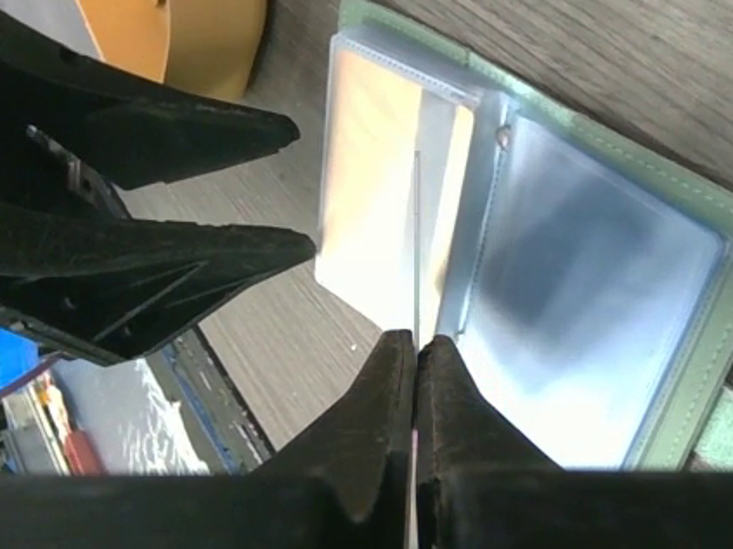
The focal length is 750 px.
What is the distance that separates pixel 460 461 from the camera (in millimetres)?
82

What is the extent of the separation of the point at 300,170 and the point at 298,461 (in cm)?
23.5

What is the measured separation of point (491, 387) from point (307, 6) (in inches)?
5.96

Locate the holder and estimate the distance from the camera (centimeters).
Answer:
(588,265), 18.0 centimeters

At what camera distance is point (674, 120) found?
15.8 cm

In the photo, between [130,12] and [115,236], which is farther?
[130,12]

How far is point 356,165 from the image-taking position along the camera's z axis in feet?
0.772

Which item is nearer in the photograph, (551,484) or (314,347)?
(551,484)

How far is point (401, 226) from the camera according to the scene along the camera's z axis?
0.229 metres

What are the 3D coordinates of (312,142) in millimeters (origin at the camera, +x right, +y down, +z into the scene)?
(-20, -52, 296)

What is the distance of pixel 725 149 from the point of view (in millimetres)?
150

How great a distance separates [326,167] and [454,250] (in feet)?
0.185

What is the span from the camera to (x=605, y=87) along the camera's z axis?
17.1 cm

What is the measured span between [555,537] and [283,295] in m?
0.329

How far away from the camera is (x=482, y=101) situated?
7.56 inches

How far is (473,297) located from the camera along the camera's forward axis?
222mm

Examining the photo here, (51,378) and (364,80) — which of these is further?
(51,378)

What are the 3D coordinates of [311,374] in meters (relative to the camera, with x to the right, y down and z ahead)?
(-0.025, 0.047, 0.355)
